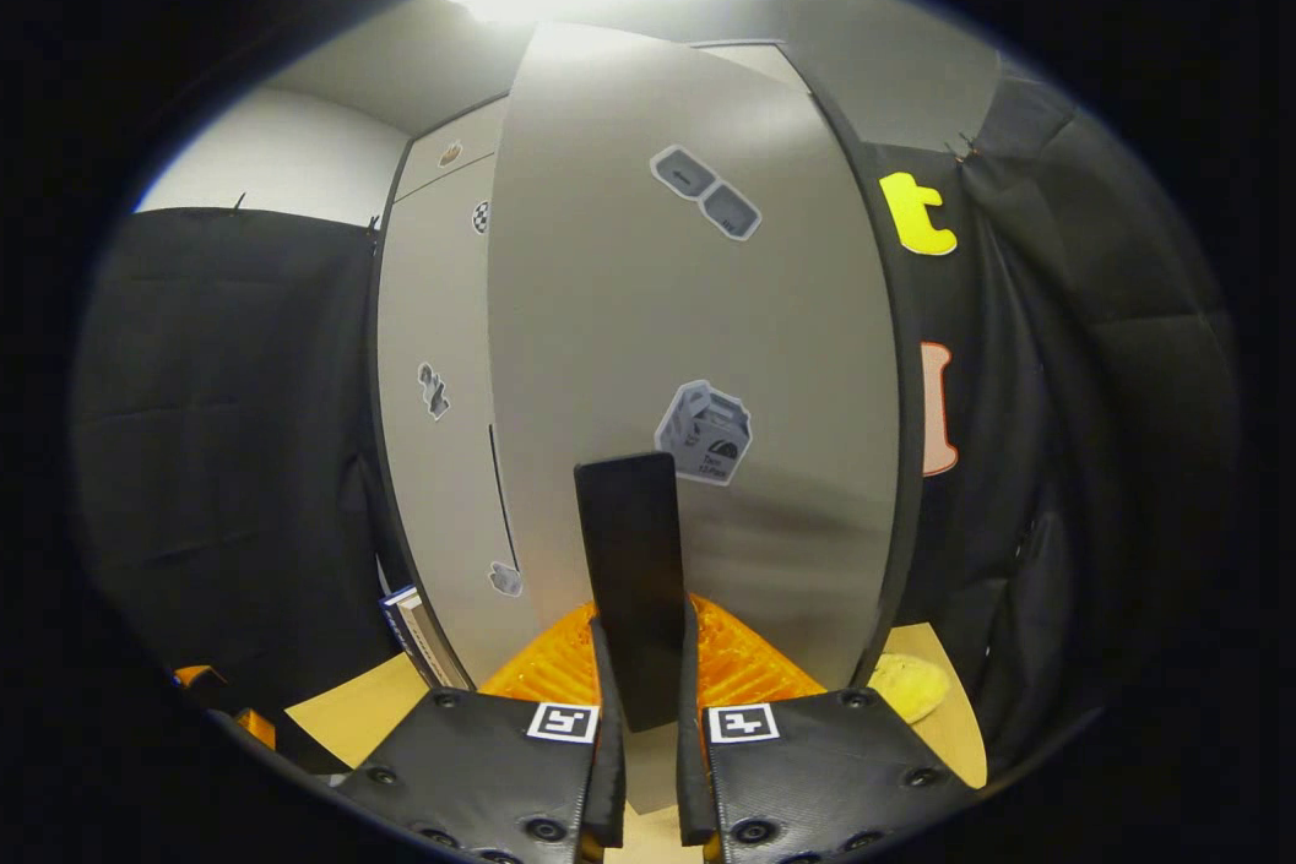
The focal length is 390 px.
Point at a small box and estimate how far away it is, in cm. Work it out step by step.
Pixel: (703, 430)
Endpoints: (665, 415), (744, 455)
Apparent size = √((744 − 665)² + (455 − 415)²) = 89 px
Physical size ≈ 3.6 cm
Distance = focal length × physical size / apparent size = 390 × 3.6 / 89 = 15.8 cm
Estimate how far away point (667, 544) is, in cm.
13.1
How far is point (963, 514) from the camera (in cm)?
52.4
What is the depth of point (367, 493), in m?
0.635
